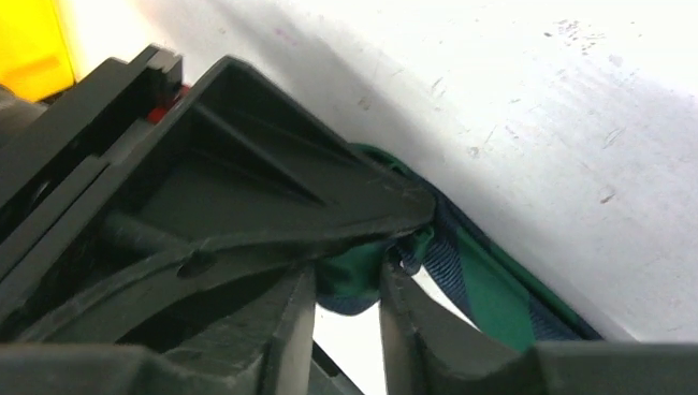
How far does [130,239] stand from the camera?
0.345 ft

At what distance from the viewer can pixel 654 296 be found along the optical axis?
0.119 m

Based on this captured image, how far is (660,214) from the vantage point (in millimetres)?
108

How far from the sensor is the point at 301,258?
131 millimetres

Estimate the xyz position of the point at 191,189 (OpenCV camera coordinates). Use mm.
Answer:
(-43, -2, 128)

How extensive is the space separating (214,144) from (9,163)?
1.90 inches

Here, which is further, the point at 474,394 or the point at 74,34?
the point at 74,34

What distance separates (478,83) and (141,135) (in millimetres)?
95

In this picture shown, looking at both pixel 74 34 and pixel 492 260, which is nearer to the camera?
pixel 492 260

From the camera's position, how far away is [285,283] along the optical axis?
0.382 ft

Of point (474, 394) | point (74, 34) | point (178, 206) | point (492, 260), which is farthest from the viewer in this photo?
point (74, 34)

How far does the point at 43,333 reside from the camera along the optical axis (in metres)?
0.084

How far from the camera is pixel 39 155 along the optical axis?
0.355ft

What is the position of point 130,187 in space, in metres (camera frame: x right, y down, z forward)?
(-0.052, -0.002, 0.111)

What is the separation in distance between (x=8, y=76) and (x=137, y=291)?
33.9 cm

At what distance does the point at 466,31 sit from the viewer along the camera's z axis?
12.1 centimetres
